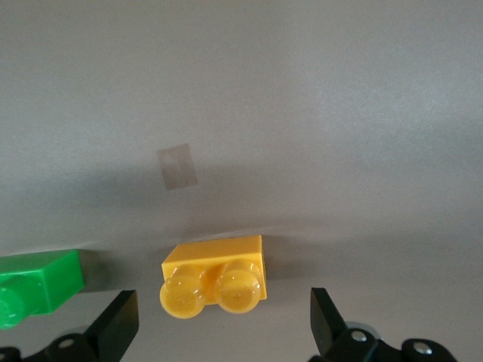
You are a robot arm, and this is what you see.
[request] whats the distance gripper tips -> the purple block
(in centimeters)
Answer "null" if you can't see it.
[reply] null
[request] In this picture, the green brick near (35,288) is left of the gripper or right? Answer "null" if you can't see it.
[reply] For the green brick near (35,288), it's left.
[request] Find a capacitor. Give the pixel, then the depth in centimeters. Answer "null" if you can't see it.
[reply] null
